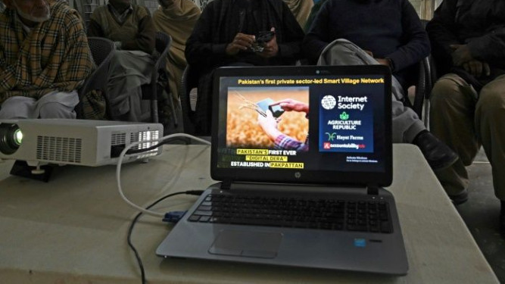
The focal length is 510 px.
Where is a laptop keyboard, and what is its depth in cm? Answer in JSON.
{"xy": [296, 212], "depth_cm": 89.3}
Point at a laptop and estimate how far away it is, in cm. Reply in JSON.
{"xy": [297, 172], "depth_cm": 98.8}
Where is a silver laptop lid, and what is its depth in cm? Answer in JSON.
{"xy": [303, 126], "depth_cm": 100.4}
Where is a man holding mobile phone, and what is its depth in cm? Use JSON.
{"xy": [240, 30], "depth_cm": 223.3}
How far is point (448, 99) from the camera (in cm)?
185.3
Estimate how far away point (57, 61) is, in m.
2.103
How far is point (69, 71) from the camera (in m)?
2.119
